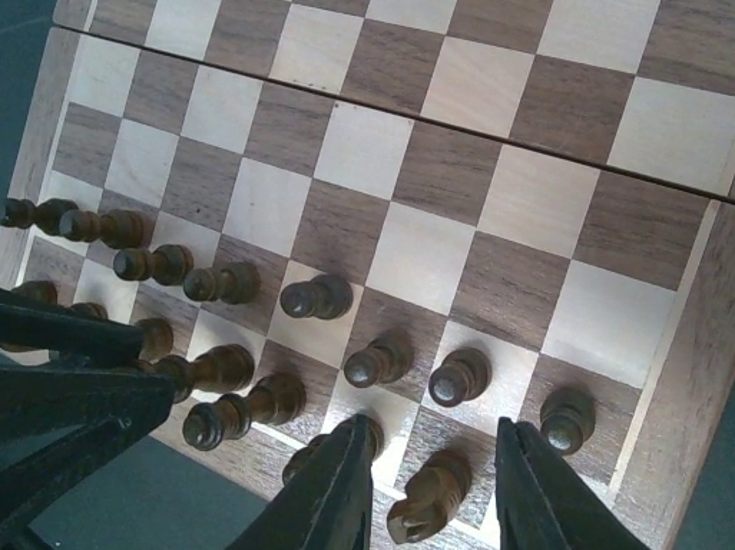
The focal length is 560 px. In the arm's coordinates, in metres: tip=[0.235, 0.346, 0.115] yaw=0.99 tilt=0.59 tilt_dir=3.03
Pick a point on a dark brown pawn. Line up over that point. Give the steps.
Dark brown pawn: at (459, 381)
Where the gripper would land: (507, 382)
Error right in the image ≈ -0.008 m
Error up in the image ≈ 0.003 m
Image right, in the arm's axes = (cos(yaw), sin(yaw)) = (cos(0.99), sin(0.99)) = (0.549, 0.836)
Image up, in the arm's axes = (-sin(yaw), cos(yaw)) = (-0.836, 0.549)
Move = error right × image right + error up × image up = -0.008 × (0.549, 0.836) + 0.003 × (-0.836, 0.549) = (-0.007, -0.005) m
New position = tip + move = (0.235, 0.346) + (-0.007, -0.005) = (0.228, 0.341) m
Distance to move = √((-0.007)² + (-0.005)²) = 0.009 m
Lined up before the move (within 0.02 m)? 0.009 < 0.02, so yes
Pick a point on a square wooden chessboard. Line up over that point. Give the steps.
Square wooden chessboard: at (609, 284)
Where the gripper would land: (507, 382)
Error right in the image ≈ 0.031 m
Error up in the image ≈ 0.030 m
Image right, in the arm's axes = (cos(yaw), sin(yaw)) = (cos(0.99), sin(0.99)) = (0.549, 0.836)
Image up, in the arm's axes = (-sin(yaw), cos(yaw)) = (-0.836, 0.549)
Move = error right × image right + error up × image up = 0.031 × (0.549, 0.836) + 0.030 × (-0.836, 0.549) = (-0.008, 0.042) m
New position = tip + move = (0.235, 0.346) + (-0.008, 0.042) = (0.227, 0.388) m
Distance to move = √((-0.008)² + 0.042²) = 0.043 m
Lined up before the move (within 0.02 m)? 0.043 ≥ 0.02, so no
